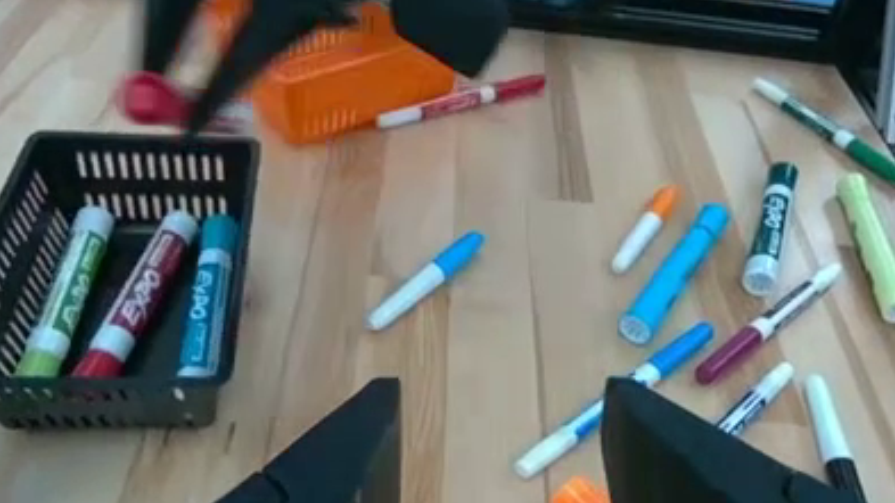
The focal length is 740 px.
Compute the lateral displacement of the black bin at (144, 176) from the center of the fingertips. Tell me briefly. Best guess: 0.163 m to the left.
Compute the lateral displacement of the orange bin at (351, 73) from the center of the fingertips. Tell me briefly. Best guess: 0.064 m to the left.
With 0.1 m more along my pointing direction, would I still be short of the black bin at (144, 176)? yep
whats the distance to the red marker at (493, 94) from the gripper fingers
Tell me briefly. approx 0.433 m
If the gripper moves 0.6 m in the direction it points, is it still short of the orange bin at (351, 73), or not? nope
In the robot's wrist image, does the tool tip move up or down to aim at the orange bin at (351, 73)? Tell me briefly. Up, in the camera frame.
